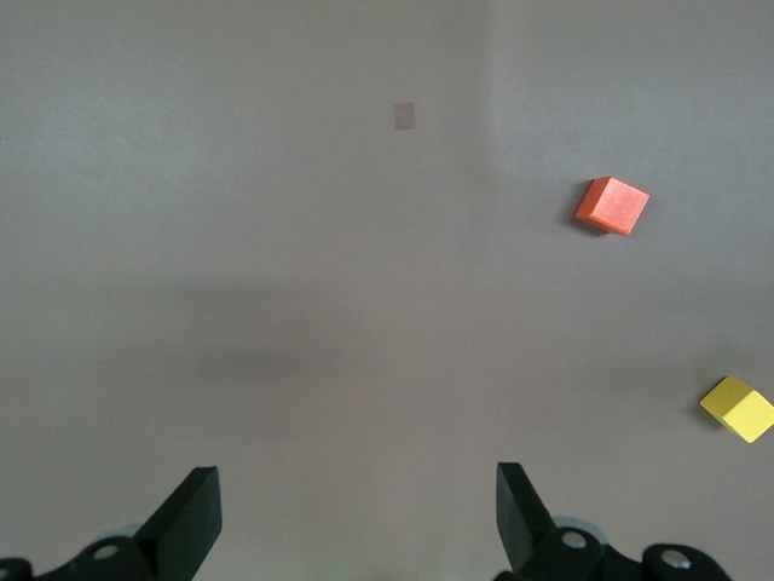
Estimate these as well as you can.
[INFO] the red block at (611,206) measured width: 2 in
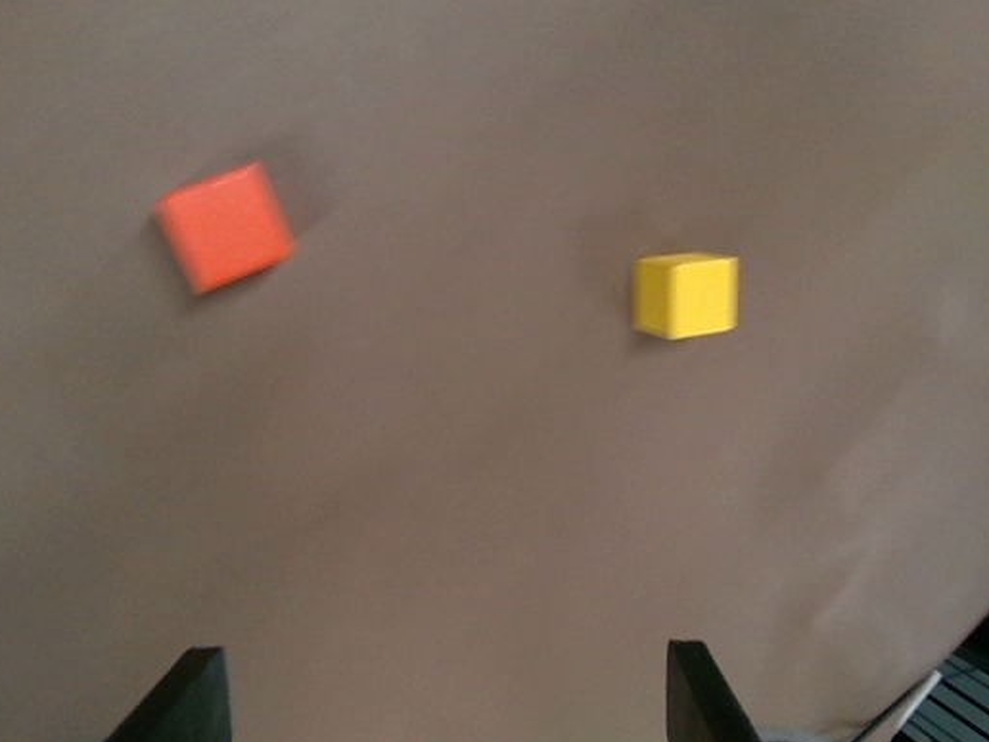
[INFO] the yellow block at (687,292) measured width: 3 in
